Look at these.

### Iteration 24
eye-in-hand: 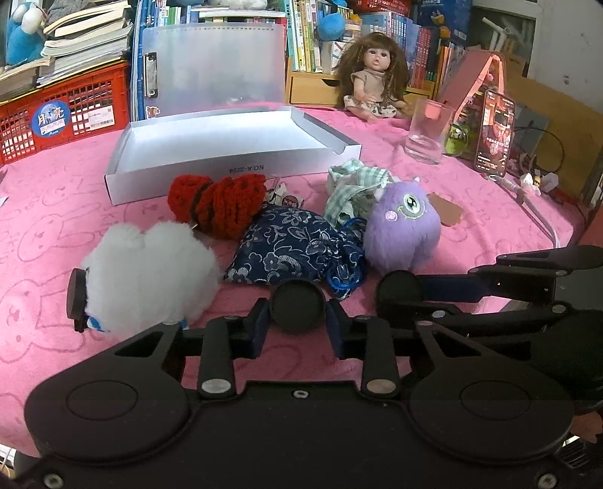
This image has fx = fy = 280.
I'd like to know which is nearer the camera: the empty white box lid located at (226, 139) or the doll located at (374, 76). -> the empty white box lid
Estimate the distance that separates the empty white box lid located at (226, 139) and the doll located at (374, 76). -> 425 millimeters
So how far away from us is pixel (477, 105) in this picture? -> 416 millimeters

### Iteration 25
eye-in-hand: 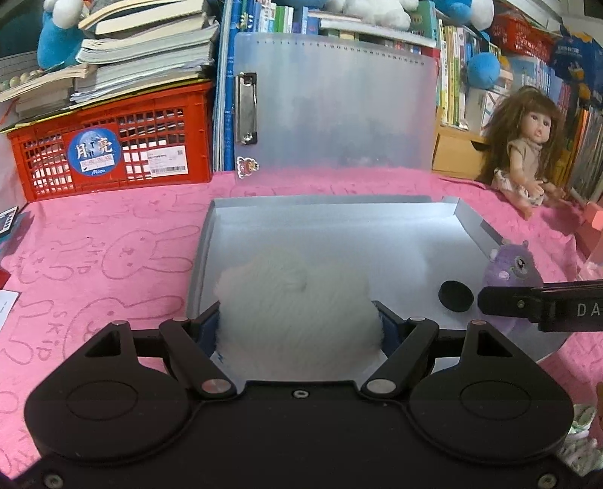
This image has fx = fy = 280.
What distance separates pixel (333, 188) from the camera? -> 388 millimeters
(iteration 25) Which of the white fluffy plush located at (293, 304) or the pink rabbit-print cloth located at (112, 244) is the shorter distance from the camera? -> the white fluffy plush

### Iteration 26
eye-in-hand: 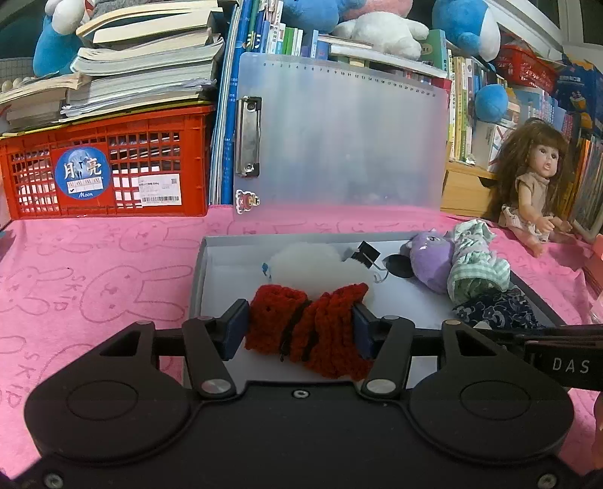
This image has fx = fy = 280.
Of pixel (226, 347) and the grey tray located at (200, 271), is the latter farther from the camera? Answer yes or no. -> yes
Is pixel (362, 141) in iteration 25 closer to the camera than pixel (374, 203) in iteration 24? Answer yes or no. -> no
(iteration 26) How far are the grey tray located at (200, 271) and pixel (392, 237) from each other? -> 194 millimeters
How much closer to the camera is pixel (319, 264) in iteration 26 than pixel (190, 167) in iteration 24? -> 53 millimeters
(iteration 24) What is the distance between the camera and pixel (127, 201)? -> 249 millimeters
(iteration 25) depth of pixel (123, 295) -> 202 millimeters
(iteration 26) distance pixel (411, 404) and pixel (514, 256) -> 414 millimeters
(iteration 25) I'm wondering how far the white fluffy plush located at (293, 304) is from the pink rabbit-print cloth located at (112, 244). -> 241 millimeters
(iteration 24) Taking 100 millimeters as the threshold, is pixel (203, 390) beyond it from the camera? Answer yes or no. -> no
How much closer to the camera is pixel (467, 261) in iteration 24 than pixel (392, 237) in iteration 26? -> 54 millimeters
